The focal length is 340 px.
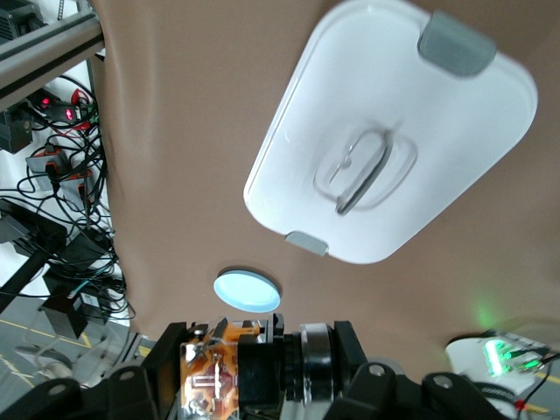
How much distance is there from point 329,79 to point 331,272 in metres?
0.545

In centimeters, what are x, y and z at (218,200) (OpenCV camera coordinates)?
(-13.2, -2.2, 70.3)

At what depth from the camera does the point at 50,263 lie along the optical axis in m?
0.989

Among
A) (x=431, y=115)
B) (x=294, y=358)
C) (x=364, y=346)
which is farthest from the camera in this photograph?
(x=364, y=346)

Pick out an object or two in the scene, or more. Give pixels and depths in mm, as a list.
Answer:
- white box (394, 141): 367 mm

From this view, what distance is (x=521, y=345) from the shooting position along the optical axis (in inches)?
32.14

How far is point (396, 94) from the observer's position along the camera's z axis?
1.085ft

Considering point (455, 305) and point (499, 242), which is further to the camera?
point (455, 305)

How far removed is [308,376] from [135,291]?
1.052 meters

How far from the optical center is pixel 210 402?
5.43 inches

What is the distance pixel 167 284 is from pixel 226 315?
0.205 metres

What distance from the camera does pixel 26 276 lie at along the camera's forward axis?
34.95 inches

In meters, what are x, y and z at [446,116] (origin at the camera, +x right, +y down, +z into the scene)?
(0.165, -0.095, 0.336)

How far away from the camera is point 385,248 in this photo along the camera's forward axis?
485 millimetres

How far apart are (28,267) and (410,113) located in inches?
39.95

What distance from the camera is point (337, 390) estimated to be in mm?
139

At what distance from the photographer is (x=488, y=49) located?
0.289 metres
